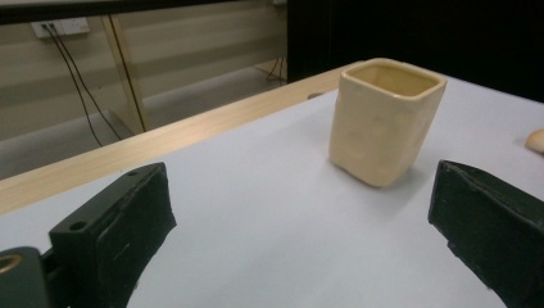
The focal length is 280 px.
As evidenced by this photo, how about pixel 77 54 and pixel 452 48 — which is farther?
pixel 77 54

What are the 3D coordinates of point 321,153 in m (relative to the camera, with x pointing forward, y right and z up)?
(0.346, 0.061, 0.001)

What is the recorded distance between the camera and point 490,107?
17.93 inches

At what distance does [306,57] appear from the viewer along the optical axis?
1305 mm

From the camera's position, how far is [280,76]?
2.111 metres

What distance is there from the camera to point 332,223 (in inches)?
10.26

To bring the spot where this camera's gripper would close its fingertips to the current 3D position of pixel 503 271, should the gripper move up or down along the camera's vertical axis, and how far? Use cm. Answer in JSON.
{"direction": "down", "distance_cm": 2.1}

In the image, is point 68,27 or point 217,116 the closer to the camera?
point 217,116

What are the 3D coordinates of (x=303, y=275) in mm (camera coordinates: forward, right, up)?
(220, 24, -96)

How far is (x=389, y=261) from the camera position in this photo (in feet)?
0.756

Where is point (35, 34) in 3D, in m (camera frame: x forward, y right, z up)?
(1.003, -0.860, 0.436)

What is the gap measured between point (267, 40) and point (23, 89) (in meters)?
1.222

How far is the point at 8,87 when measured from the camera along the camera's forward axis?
1024mm

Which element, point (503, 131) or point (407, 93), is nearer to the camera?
point (407, 93)

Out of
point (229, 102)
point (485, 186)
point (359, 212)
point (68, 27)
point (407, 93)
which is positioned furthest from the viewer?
point (229, 102)

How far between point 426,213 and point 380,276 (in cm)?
9.3

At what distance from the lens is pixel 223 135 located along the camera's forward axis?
37.4 cm

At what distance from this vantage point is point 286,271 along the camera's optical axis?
0.728ft

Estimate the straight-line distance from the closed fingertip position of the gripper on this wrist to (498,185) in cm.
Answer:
6.4

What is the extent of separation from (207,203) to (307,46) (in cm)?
115.1

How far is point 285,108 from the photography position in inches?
17.21

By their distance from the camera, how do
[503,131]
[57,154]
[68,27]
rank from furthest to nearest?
[57,154] → [68,27] → [503,131]

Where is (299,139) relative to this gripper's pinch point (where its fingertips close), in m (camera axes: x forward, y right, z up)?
(0.257, 0.026, 0.027)

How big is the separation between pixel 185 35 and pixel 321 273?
1430 mm

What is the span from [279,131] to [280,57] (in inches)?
63.07

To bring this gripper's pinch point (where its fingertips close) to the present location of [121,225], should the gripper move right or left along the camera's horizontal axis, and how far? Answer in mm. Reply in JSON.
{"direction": "left", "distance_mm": 45}

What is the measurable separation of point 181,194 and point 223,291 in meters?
0.115
